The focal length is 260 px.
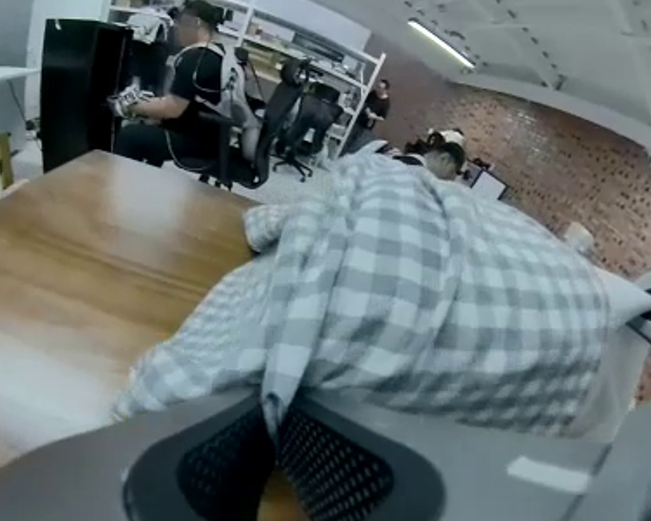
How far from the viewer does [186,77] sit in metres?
0.94

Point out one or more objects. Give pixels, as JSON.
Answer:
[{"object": "checked cloth", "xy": [443, 296]}]

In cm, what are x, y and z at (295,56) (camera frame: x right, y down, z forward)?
(-26.6, -258.1, 285.0)

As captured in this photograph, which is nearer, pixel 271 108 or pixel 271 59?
pixel 271 108

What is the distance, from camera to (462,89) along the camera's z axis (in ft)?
12.56

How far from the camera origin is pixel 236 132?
1241 mm

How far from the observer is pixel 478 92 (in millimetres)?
3593

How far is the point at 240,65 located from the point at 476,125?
12.633 feet

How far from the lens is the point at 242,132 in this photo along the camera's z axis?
1250 mm

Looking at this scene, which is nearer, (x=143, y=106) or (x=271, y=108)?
(x=143, y=106)

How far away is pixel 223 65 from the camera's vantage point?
0.99 m

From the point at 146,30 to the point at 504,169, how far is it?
13.429 feet

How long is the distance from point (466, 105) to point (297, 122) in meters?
2.99

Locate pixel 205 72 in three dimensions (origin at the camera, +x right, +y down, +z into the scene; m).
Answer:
(-0.504, -0.866, 0.961)

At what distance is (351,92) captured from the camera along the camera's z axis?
3.47 m

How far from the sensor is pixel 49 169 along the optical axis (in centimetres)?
97.2

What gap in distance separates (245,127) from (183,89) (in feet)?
1.18
